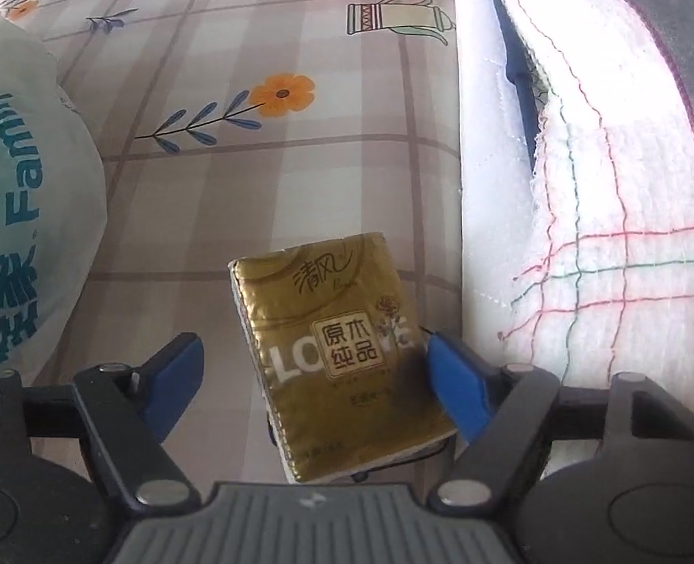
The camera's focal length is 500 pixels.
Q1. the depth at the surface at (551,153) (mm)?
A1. roughly 185 millimetres

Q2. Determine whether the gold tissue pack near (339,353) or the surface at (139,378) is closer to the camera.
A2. the surface at (139,378)

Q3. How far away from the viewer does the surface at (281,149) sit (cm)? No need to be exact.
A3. roughly 25 centimetres

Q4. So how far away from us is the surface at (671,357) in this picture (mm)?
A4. roughly 120 millimetres

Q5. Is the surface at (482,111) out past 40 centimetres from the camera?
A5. nope

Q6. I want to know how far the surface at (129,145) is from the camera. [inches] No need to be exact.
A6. roughly 11 inches

